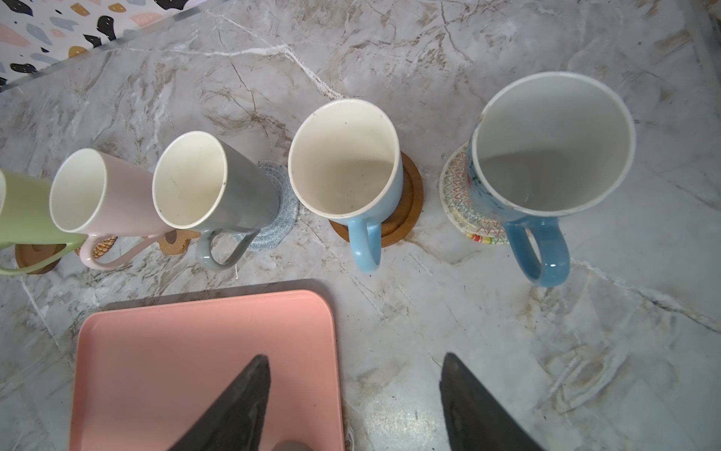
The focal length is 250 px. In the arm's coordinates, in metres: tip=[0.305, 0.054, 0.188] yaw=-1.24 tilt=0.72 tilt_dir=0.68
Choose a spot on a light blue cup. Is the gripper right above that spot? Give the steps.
Light blue cup: pixel (344, 157)
Spot straight below the gripper: (401, 312)
Offset right in the image ≈ -0.043 m
Offset up in the image ≈ 0.137 m
Image right, in the arm's axes = (cos(yaw), sin(yaw)) = (cos(-1.24), sin(-1.24)) = (0.325, -0.946)
Image up, in the arm's axes = (-sin(yaw), cos(yaw)) = (0.946, 0.325)
Move = offset right × image right + offset up × image up = -0.043 × (0.325, -0.946) + 0.137 × (0.946, 0.325) = (0.116, 0.085) m
Goal = tip + move = (0.305, 0.054) + (0.116, 0.085) = (0.421, 0.139) m
Length of the move = √(0.116² + 0.085²) = 0.144 m
Lined up (within 0.02 m)? 0.144 ≥ 0.02, so no
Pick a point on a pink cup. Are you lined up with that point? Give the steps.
Pink cup: pixel (81, 194)
Spot straight below the gripper: (401, 312)
Offset right in the image ≈ -0.332 m
Offset up in the image ≈ 0.116 m
Image right, in the arm's axes = (cos(yaw), sin(yaw)) = (cos(-1.24), sin(-1.24)) = (0.325, -0.946)
Image up, in the arm's axes = (-sin(yaw), cos(yaw)) = (0.946, 0.325)
Move = offset right × image right + offset up × image up = -0.332 × (0.325, -0.946) + 0.116 × (0.946, 0.325) = (0.002, 0.352) m
Goal = tip + move = (0.305, 0.054) + (0.002, 0.352) = (0.307, 0.406) m
Length of the move = √(0.002² + 0.352²) = 0.352 m
Lined up (within 0.02 m)? 0.352 ≥ 0.02, so no
